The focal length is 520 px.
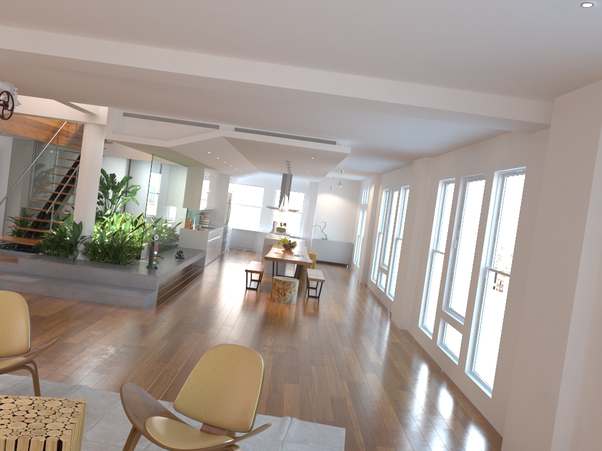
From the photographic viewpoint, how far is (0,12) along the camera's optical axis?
12.2 feet

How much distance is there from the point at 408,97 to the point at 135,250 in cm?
613

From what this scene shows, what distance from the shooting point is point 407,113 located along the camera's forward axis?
14.8 ft

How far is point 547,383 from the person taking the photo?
11.7 ft

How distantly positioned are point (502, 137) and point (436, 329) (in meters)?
2.62

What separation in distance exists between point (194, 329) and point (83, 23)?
3.91m

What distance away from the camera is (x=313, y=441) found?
385 cm

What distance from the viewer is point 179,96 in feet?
18.4

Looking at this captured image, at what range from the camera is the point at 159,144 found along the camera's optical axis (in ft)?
23.8

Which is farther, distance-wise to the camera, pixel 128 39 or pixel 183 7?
pixel 128 39

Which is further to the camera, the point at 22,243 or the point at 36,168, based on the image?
the point at 36,168

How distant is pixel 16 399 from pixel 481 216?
15.1 feet

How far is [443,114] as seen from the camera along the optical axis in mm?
4349

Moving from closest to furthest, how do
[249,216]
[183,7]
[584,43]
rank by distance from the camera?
[584,43], [183,7], [249,216]

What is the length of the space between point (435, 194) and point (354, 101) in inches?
143

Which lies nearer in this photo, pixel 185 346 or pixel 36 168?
pixel 185 346

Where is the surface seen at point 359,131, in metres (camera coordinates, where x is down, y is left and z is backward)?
(-1.15, -0.72, -6.40)

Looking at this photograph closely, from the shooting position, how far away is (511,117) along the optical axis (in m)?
4.16

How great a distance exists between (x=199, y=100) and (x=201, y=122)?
1.71m

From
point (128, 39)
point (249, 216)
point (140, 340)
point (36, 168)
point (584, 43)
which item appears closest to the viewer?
point (584, 43)

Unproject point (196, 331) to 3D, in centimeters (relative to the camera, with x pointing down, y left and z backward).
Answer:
(131, 129, -643)

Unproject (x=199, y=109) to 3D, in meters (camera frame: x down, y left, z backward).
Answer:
(-1.41, 1.24, -6.34)

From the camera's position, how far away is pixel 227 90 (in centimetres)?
454
